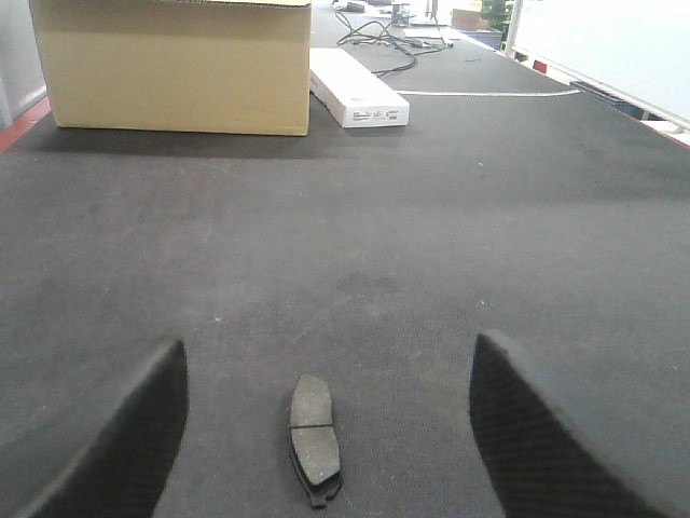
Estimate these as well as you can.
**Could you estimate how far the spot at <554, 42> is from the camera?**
It's 164cm away.

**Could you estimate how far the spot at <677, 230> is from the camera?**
It's 74cm away.

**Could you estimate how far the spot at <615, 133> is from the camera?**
It's 111cm away.

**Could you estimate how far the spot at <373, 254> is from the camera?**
It's 64cm away.

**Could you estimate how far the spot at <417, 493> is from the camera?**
It's 37cm away.

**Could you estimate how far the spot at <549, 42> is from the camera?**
It's 167cm away.

